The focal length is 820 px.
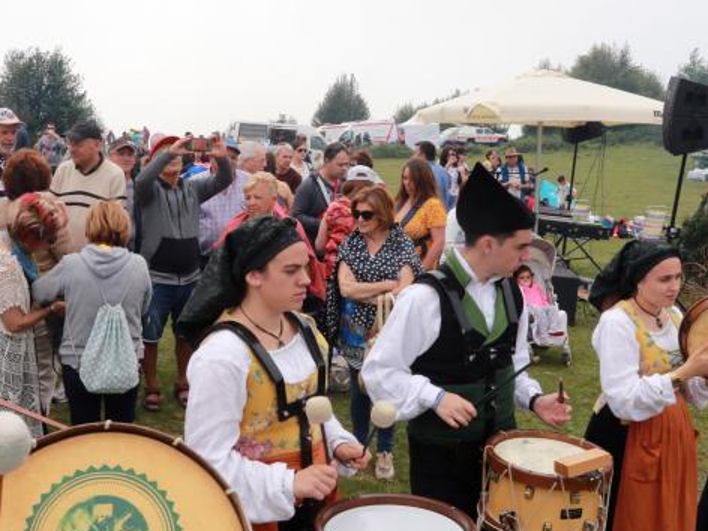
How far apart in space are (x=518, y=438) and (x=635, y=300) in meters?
0.87

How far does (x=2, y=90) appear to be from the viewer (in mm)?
38266

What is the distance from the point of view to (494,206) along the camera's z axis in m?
3.40

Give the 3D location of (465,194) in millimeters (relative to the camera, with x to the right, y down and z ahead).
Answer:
(456, -296, 3452)

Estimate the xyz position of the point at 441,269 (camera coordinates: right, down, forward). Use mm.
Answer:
(361, 14, 3483)

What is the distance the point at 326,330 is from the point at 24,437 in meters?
4.18

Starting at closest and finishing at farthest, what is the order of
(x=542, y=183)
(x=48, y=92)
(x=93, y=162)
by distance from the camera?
(x=93, y=162)
(x=542, y=183)
(x=48, y=92)

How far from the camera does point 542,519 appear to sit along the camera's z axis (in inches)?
122

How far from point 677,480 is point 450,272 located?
4.56 ft

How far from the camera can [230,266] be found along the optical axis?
279cm

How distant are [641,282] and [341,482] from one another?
2.60m

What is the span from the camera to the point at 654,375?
3.59 metres

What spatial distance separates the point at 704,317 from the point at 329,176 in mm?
4655

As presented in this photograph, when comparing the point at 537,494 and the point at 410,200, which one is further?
the point at 410,200

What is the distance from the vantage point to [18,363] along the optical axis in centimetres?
447

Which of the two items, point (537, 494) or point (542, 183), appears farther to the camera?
point (542, 183)

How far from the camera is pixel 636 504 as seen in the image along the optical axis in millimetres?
3757

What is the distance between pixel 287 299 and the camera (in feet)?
8.89

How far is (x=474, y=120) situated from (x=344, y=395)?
18.9 ft

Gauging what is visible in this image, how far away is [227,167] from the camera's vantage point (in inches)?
281

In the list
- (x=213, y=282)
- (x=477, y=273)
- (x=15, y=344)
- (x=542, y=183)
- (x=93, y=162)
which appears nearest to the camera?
(x=213, y=282)

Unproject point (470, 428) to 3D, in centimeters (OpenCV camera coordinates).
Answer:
(48, 68, 353)

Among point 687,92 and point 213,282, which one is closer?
point 213,282
